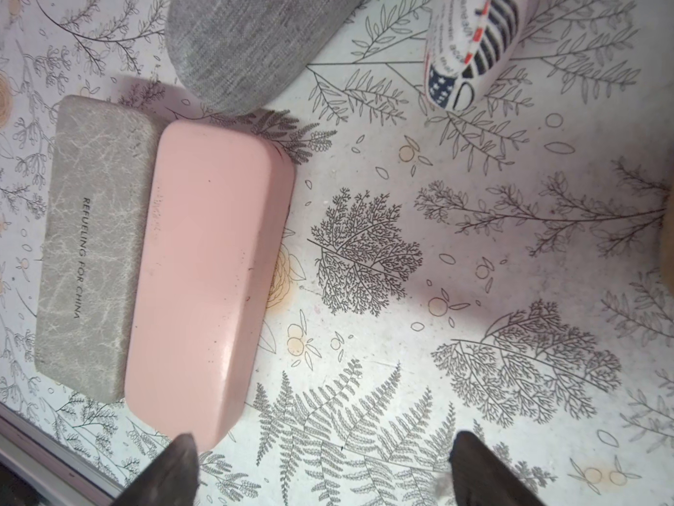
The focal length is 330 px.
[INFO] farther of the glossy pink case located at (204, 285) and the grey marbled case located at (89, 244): the grey marbled case
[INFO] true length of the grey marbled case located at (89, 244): 16.8 centimetres
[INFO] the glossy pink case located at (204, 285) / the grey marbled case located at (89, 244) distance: 8.6 centimetres
